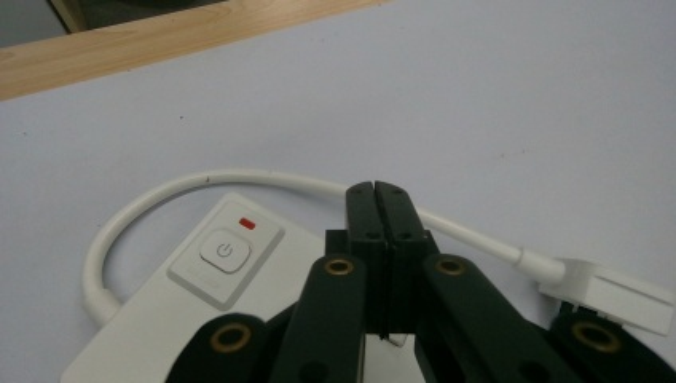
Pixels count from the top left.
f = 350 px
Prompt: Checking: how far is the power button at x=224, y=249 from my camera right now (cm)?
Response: I'd say 13.2 centimetres.

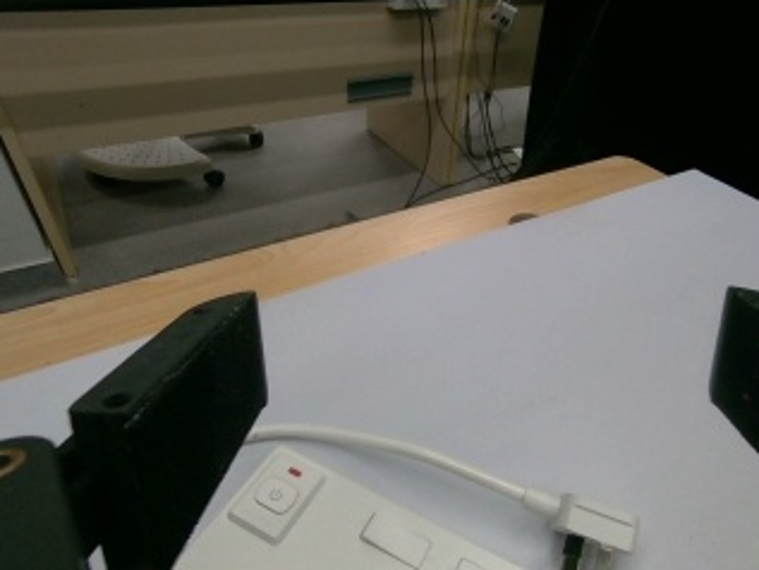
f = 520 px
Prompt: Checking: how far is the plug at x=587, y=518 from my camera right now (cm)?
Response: I'd say 23.7 centimetres.

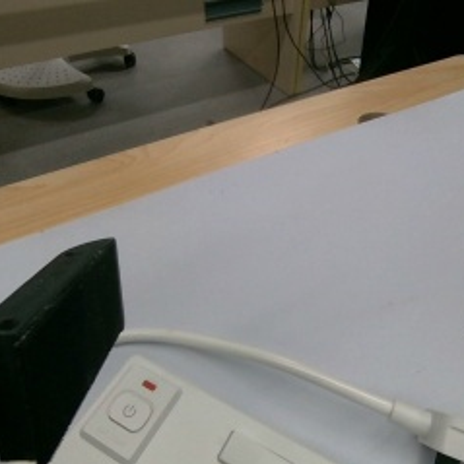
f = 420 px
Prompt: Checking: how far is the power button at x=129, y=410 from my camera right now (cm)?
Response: I'd say 18.6 centimetres.

